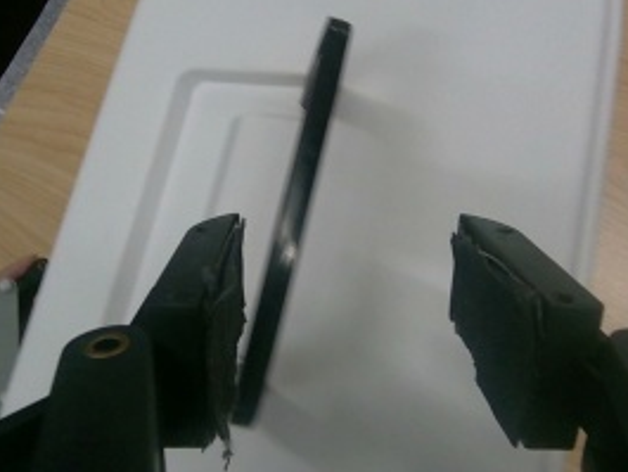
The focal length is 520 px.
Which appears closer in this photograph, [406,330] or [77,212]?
[406,330]

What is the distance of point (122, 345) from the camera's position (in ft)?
0.231

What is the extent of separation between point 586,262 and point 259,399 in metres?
0.098

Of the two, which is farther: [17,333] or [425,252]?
[17,333]

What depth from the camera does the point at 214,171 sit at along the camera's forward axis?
0.596 ft

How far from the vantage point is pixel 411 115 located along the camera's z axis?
15.9 centimetres

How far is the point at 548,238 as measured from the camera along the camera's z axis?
0.139 metres

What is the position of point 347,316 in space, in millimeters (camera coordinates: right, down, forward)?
(10, 23, 151)

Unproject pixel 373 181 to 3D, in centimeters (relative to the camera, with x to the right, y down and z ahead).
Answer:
(1.8, -1.7, 15.8)

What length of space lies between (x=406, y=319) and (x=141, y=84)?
5.20 inches

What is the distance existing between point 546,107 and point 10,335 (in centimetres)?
23.3

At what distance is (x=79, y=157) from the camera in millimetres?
373

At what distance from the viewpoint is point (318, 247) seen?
158mm

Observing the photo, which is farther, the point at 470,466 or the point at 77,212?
the point at 77,212

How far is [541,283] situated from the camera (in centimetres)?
7.9

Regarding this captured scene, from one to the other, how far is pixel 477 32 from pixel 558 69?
0.027 metres

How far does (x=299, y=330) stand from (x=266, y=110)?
0.077 meters

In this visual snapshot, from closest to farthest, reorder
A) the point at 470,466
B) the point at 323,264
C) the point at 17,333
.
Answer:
the point at 470,466
the point at 323,264
the point at 17,333

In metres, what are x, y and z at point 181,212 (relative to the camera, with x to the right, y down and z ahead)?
(-0.047, -0.009, 0.182)

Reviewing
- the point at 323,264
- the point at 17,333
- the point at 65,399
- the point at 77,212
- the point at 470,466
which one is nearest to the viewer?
the point at 65,399

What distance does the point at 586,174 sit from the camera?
0.465 feet

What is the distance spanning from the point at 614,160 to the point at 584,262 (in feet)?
0.558

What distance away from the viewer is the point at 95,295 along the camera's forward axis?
17.9 centimetres
